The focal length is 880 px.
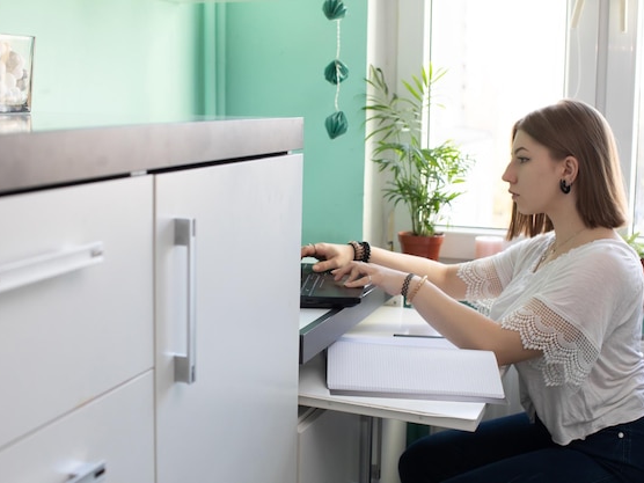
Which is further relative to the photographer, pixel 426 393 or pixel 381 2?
pixel 381 2

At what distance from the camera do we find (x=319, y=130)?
2.34 metres

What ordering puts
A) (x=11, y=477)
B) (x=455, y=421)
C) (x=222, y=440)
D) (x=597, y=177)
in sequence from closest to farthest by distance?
(x=11, y=477)
(x=222, y=440)
(x=455, y=421)
(x=597, y=177)

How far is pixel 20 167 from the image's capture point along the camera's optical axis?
2.58 ft

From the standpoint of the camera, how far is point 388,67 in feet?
8.03

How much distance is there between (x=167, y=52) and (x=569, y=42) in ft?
3.42

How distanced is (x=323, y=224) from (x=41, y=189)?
1561 millimetres

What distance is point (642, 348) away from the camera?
2257 millimetres

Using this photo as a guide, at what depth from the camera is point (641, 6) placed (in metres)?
2.26

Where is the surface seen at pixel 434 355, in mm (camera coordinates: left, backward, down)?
(-220, -1721, 221)

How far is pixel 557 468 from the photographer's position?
169 cm

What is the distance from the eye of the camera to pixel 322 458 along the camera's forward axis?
1.68 metres

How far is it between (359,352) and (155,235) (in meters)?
0.78

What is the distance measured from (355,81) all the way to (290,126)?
3.19 ft

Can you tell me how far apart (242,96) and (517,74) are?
747mm

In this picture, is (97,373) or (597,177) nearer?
(97,373)

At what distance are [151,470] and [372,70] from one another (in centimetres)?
150

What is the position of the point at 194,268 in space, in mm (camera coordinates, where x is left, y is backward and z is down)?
(158, -1087, 33)

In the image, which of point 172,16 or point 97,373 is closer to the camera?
point 97,373

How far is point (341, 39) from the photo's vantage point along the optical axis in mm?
2278

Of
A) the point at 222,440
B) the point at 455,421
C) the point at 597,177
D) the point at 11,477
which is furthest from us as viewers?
the point at 597,177

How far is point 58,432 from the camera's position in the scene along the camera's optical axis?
0.89 metres

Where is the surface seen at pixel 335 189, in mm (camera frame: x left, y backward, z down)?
(-35, -2345, -139)
